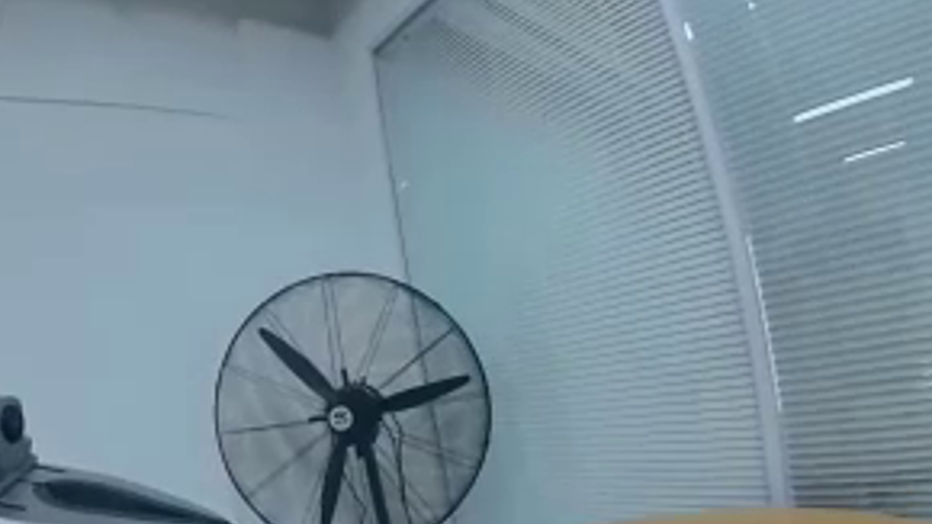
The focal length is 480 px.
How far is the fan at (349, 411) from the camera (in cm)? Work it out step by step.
Actual size ≈ 75.2 cm
Endpoints: (248, 319), (455, 507)
Size in the image = √((455 − 248)² + (507 − 319)²) = 280 px
Depth = focal length × actual size / size in the image = 480 × 75.2 / 280 = 128.9 cm
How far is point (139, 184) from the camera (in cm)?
130.2
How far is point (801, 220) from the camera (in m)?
0.839
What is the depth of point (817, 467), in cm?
84.5
